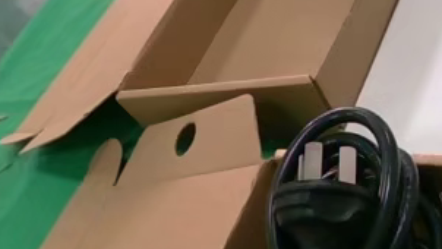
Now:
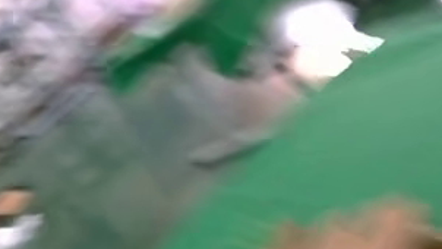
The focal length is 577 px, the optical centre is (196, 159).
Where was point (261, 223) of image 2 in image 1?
out of view
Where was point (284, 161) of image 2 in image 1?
out of view
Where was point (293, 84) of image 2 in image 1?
out of view
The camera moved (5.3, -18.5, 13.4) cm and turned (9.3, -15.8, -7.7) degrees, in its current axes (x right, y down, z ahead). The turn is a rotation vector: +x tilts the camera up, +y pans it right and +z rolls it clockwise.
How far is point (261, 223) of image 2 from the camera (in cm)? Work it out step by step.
Match in image 1: out of view, so can't triangulate
Depth by eye ≈ 66.9 cm
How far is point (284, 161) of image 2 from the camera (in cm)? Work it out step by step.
Match in image 1: out of view, so can't triangulate
Depth by eye ≈ 74.9 cm
